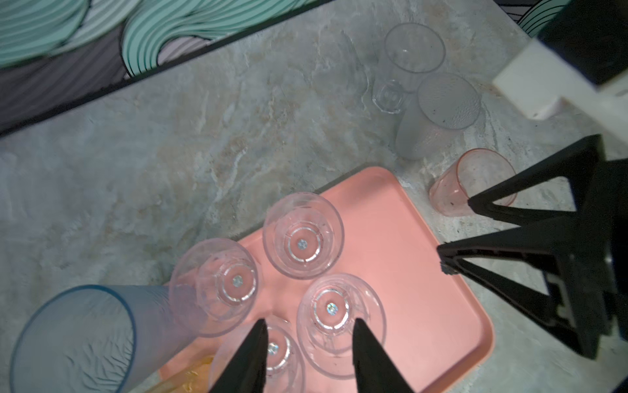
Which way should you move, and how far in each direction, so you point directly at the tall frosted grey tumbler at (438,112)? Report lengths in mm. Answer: right 155 mm, up 56 mm
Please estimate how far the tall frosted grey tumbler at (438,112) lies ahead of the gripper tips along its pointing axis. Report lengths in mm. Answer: 218 mm
